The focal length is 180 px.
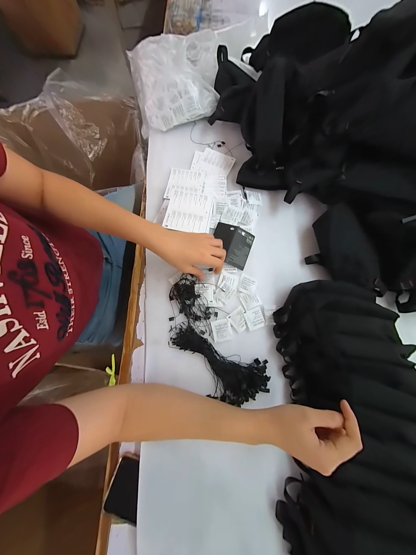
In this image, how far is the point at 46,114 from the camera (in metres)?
0.758

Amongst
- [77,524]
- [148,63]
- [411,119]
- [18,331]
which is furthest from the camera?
[77,524]

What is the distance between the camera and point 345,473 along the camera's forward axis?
0.820 ft

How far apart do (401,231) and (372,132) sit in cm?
20.2

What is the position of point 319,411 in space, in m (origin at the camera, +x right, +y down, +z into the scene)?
(0.151, 0.181, 0.244)

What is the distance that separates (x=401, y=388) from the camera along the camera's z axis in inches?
10.79

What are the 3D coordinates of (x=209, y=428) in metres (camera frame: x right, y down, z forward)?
(0.002, 0.222, 0.264)

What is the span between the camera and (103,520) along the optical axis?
0.928 feet

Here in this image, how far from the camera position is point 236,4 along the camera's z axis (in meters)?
0.742

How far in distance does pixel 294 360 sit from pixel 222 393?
14.9 centimetres

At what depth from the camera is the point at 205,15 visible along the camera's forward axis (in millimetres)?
729

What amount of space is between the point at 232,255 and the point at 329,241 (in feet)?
0.710

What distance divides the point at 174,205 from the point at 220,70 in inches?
18.30

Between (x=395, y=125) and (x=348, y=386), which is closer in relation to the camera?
(x=348, y=386)

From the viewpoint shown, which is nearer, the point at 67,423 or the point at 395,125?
the point at 67,423

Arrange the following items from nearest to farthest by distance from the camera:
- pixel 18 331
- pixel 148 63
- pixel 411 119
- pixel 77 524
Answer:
pixel 18 331 → pixel 411 119 → pixel 148 63 → pixel 77 524

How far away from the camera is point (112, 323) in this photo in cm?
44.8

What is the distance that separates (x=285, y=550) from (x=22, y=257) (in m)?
0.551

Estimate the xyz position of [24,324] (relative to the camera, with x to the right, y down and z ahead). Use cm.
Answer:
(-19.9, 5.1, 19.5)

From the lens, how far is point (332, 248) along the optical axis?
392 mm

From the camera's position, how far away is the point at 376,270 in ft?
1.215

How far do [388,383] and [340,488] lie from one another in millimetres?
165

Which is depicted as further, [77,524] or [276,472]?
[77,524]
